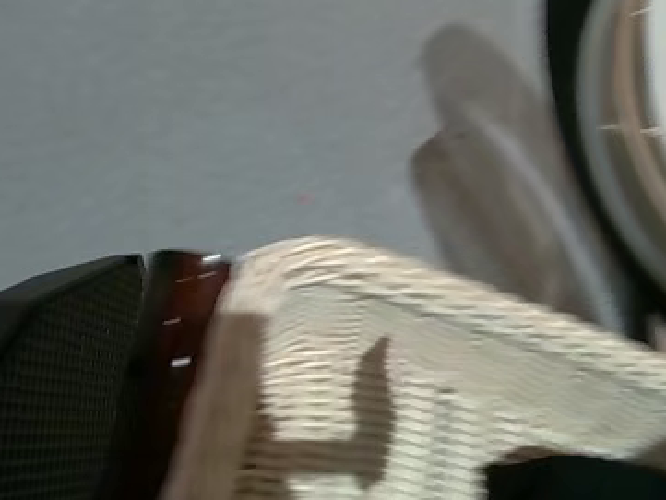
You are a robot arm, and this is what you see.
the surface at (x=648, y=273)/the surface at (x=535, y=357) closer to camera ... The surface at (x=535, y=357).
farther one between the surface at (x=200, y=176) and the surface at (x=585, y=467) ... The surface at (x=200, y=176).
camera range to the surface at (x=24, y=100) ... 65 centimetres.
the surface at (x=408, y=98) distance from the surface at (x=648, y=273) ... 41 centimetres.
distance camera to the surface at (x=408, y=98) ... 74 centimetres.
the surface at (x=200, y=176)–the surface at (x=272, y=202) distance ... 7 centimetres.
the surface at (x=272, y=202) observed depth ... 67 centimetres.
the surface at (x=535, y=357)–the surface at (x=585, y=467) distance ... 6 centimetres.
